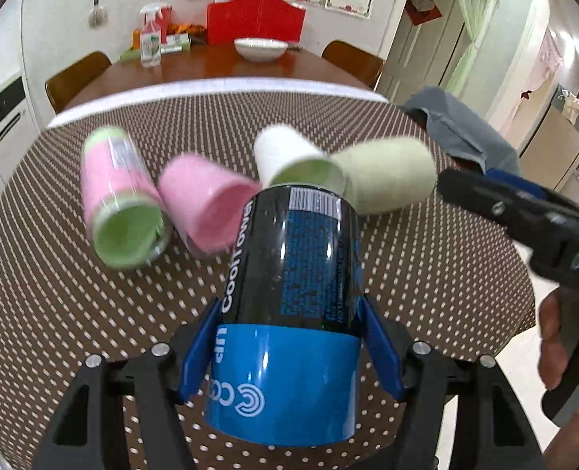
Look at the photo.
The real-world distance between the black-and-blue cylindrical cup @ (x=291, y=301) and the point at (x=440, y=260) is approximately 222 millimeters.
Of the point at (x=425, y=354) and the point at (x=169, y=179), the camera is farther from the point at (x=169, y=179).
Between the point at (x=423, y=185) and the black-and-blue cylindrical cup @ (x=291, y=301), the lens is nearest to the black-and-blue cylindrical cup @ (x=291, y=301).
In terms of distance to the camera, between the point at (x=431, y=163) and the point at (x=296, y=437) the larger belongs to the point at (x=431, y=163).
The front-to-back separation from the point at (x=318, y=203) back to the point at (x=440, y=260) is 127 millimeters.
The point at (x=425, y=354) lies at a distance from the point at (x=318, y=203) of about 77 millimeters.
